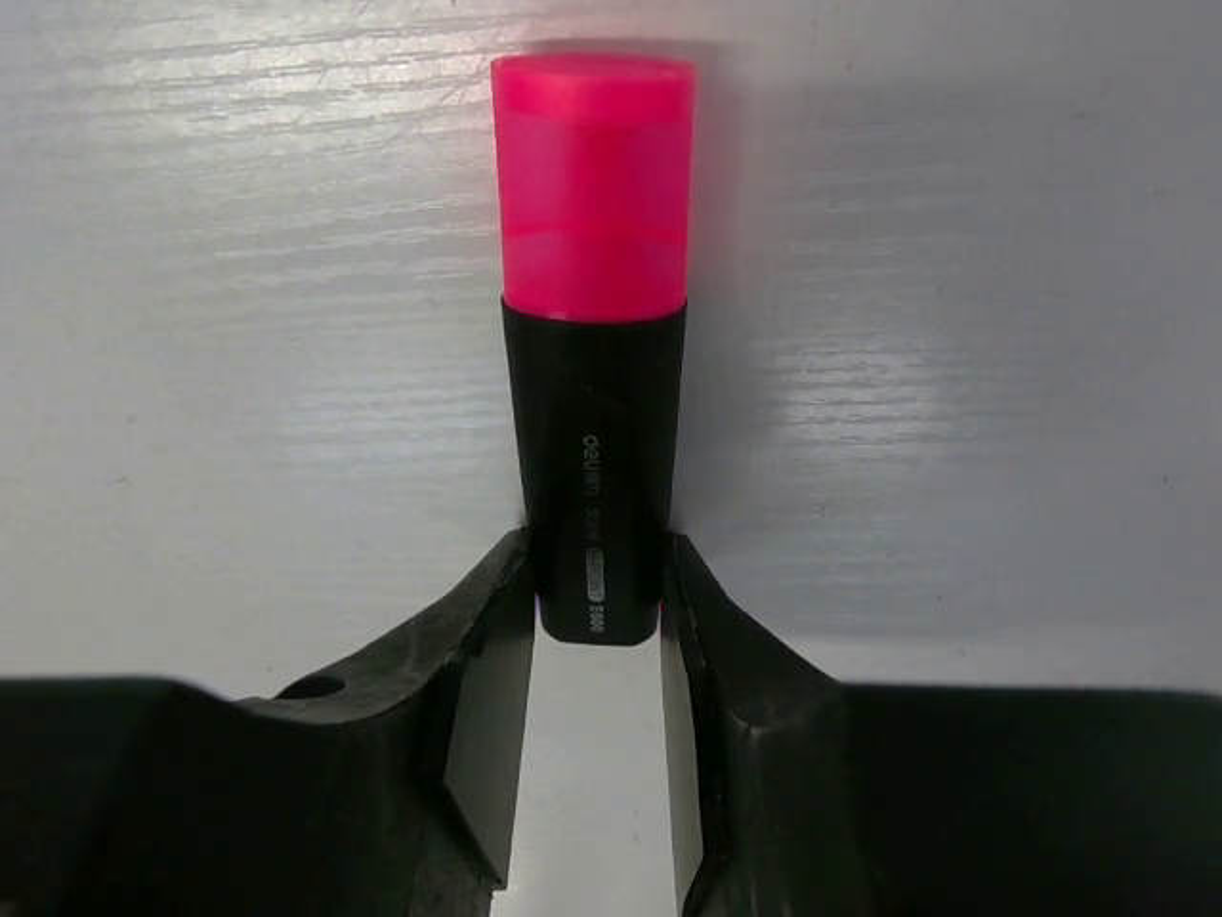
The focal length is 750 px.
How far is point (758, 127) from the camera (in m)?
0.104
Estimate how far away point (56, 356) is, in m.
0.132
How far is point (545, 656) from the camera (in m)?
0.168
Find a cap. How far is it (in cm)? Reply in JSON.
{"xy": [592, 125], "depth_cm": 9.0}
